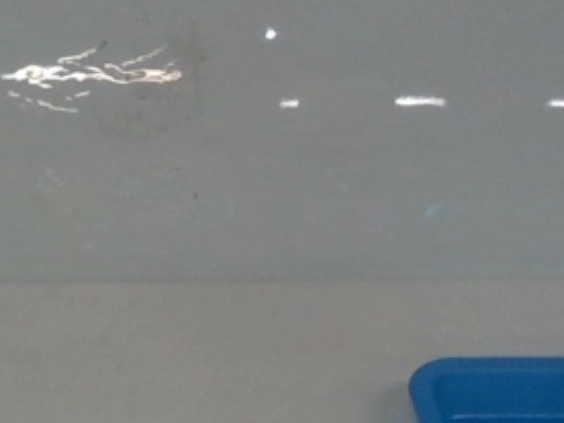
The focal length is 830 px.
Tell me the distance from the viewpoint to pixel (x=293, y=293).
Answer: Around 64.2 centimetres.
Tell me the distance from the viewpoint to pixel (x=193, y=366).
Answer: Around 54.9 centimetres.
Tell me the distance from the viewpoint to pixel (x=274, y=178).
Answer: Around 65.8 centimetres.
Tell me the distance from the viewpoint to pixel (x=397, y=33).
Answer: Around 64.9 centimetres.
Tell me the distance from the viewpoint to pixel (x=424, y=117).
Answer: Around 66.4 centimetres.
